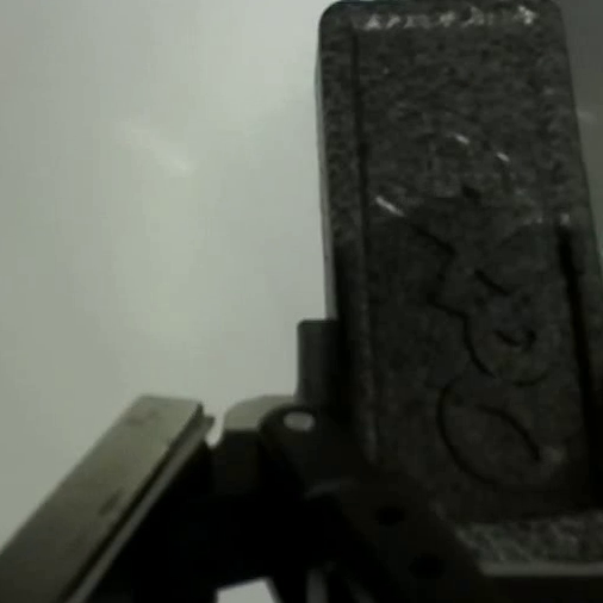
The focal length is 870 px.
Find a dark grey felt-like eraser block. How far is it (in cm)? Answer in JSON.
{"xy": [461, 246], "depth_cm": 15.5}
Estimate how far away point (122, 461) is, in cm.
11.1
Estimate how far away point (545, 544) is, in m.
0.140
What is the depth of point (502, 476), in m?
0.142
